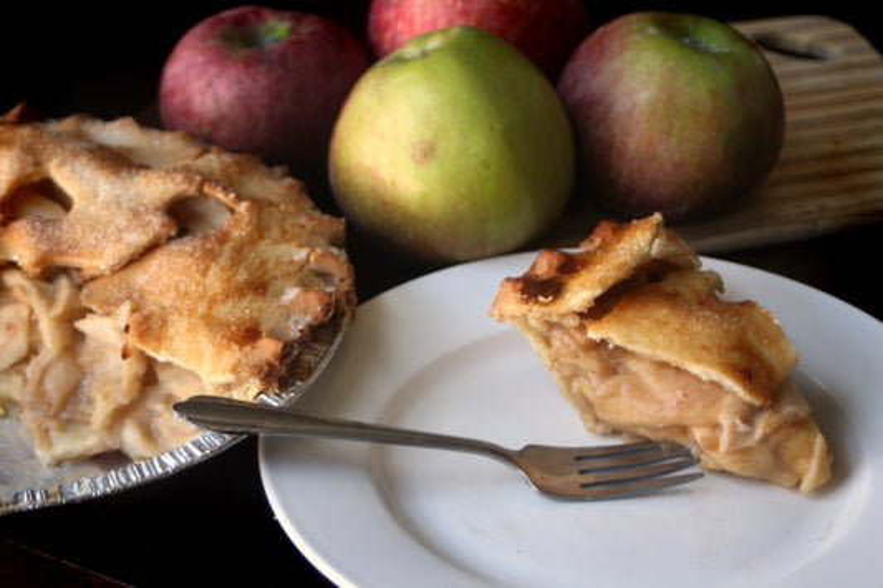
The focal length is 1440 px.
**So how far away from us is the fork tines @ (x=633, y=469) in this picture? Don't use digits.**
Four hundred forty-seven millimetres

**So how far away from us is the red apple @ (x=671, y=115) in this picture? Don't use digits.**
Five hundred fifty millimetres

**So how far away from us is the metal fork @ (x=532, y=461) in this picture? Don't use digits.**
Four hundred forty-nine millimetres

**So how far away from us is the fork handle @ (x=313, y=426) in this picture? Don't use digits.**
Four hundred thirty-four millimetres

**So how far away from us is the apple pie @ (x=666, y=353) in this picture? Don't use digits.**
Four hundred thirty-six millimetres

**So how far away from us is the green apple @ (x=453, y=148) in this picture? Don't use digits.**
Five hundred twenty-four millimetres

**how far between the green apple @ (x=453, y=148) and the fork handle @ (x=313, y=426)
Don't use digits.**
One hundred thirty-seven millimetres

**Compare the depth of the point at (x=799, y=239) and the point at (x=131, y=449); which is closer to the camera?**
The point at (x=131, y=449)

